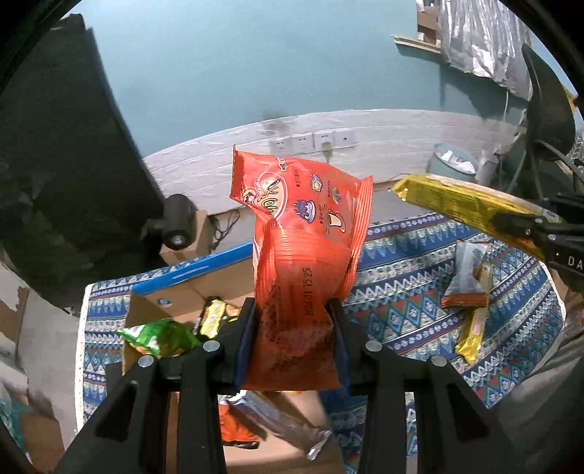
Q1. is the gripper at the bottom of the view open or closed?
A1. it's partly closed, pinching a shiny orange packet between its fingers.

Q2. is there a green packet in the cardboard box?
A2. yes, on the left side

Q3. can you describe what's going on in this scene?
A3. a wrist camera looks down at a patterned rug with an open cardboard box full of colorful snack packets on it. a few more packets lie on the rug to the right, and another robot gripper reaches in from that side. there's a pale wooden board and a blue-grey wall at the back.

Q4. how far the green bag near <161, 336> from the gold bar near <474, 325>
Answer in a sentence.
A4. It comes to 45.6 cm.

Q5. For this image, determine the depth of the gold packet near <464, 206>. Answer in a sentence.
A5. I'd say 16.5 cm.

